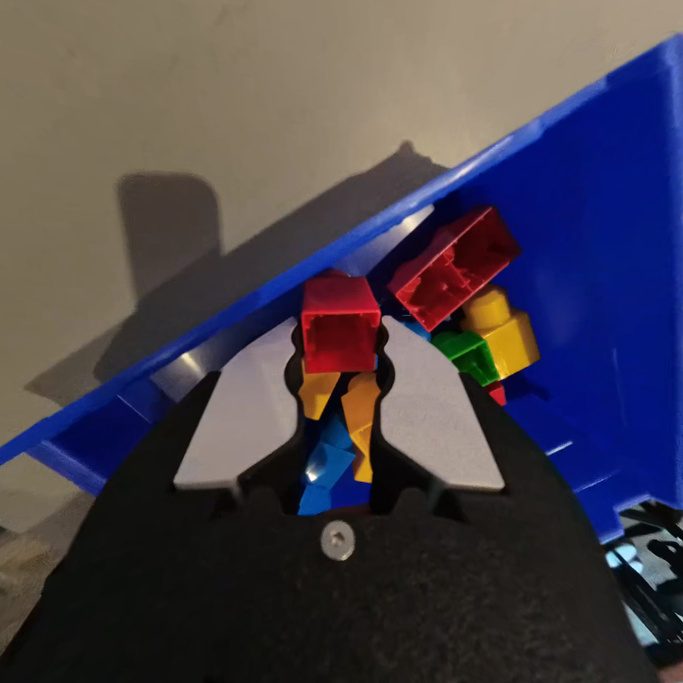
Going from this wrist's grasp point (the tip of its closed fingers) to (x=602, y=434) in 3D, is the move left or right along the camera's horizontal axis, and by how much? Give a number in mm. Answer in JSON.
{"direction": "right", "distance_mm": 163}

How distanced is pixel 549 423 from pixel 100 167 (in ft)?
1.068

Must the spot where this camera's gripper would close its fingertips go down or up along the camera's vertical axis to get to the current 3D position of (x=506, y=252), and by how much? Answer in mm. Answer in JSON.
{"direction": "up", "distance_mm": 38}

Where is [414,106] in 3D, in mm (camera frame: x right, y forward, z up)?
(39, 153, 126)

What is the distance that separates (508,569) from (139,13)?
0.231 m

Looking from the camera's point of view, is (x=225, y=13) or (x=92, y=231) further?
(x=92, y=231)

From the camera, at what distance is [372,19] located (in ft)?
0.450

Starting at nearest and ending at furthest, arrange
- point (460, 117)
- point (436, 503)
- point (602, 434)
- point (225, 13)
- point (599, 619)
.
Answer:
point (599, 619) < point (436, 503) < point (225, 13) < point (460, 117) < point (602, 434)

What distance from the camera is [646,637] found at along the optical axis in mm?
1998

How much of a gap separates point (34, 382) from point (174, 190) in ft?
0.529

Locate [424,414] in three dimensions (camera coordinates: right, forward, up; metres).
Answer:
(0.023, 0.078, -0.020)

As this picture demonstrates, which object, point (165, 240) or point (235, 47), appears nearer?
point (235, 47)

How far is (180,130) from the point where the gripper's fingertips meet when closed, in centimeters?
12.7

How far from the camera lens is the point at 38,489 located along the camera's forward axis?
8.91 inches

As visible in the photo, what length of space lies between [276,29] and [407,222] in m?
0.110

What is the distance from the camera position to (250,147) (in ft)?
0.499

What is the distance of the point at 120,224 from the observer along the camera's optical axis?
16.0cm

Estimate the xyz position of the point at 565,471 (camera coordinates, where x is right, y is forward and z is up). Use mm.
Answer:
(147, 188, -86)

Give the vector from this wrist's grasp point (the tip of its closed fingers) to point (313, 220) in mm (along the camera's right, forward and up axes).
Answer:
(-16, 27, 62)

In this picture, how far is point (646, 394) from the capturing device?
0.134 meters

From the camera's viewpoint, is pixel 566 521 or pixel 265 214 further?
pixel 265 214

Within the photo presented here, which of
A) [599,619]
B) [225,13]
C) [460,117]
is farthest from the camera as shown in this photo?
[460,117]

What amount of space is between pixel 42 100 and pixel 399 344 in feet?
0.658

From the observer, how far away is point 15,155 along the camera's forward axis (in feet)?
0.465

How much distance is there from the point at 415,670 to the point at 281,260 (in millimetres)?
175

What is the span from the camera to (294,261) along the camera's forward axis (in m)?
0.179

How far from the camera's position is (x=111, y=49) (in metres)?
0.131
